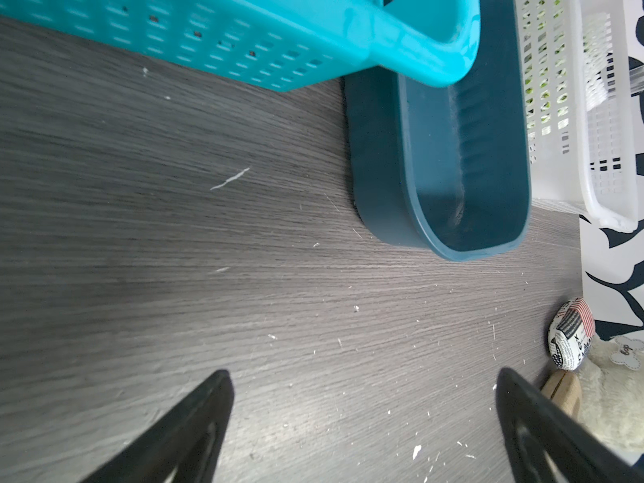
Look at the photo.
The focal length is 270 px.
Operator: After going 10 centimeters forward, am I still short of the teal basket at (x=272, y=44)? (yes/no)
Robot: No.
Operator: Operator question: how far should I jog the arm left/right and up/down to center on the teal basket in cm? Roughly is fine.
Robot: 3 centimeters left / 10 centimeters up.
